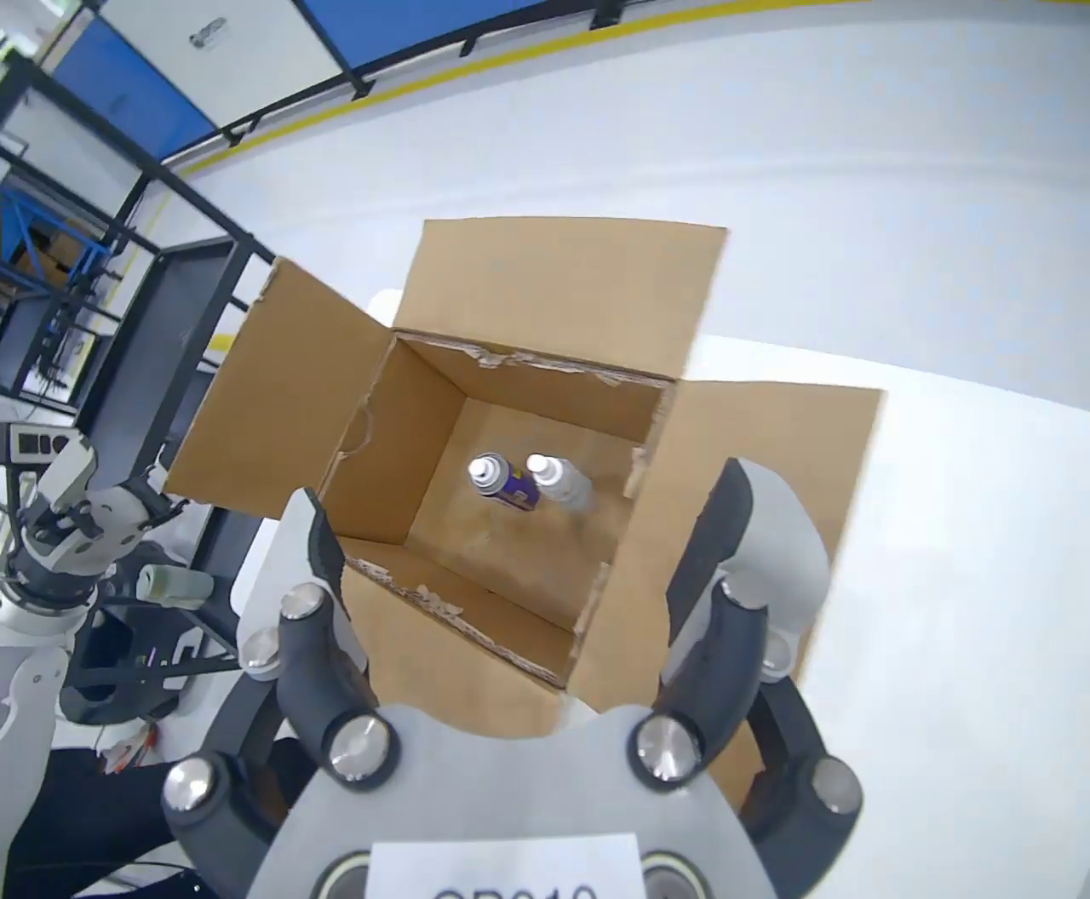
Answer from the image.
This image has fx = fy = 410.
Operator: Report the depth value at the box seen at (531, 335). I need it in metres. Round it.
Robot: 0.36 metres
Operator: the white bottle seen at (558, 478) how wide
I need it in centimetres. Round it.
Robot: 4 centimetres
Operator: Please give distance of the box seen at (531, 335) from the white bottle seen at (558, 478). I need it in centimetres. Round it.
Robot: 13 centimetres
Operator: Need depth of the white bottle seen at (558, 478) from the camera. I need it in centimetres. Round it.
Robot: 38 centimetres
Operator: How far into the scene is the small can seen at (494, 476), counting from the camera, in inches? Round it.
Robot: 16 inches
